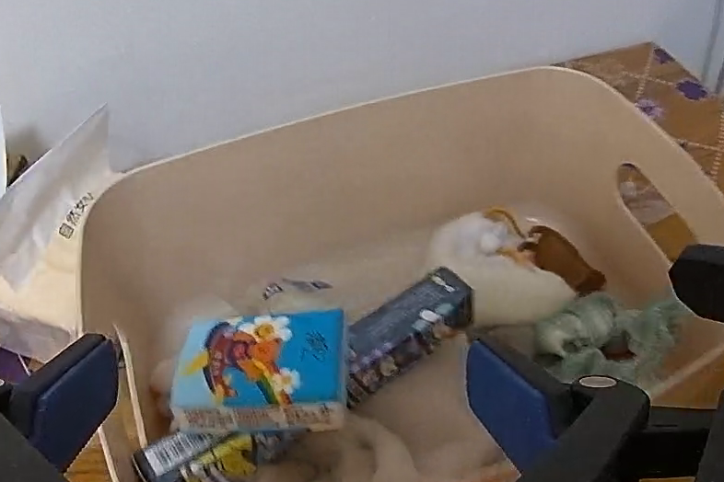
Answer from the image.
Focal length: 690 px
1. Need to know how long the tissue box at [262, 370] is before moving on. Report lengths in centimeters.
6.4 cm
